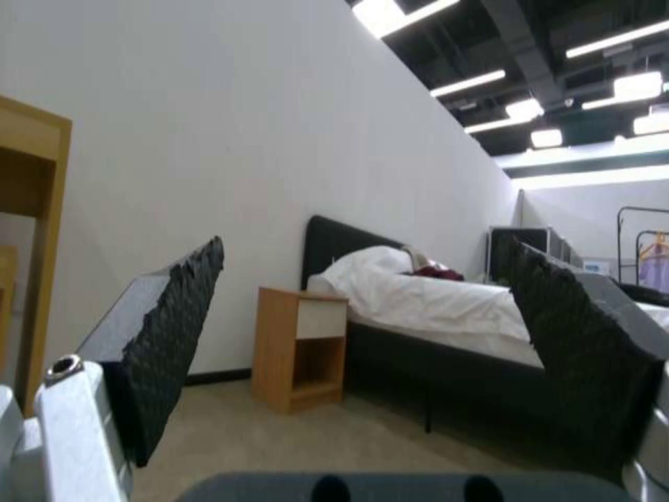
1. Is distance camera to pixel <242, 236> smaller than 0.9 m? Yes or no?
No
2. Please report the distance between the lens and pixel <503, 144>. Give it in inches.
Looking through the camera, pixel <503, 144> is about 244.9 in away.
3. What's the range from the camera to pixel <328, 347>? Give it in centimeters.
From the viewpoint of this photo, pixel <328, 347> is 185.3 cm away.
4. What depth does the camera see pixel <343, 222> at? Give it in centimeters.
In camera coordinates, pixel <343, 222> has a depth of 244.4 cm.
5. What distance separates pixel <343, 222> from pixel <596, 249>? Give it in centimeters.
The direct distance between pixel <343, 222> and pixel <596, 249> works out to 343.7 cm.
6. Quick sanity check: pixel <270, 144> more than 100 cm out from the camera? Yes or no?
Yes
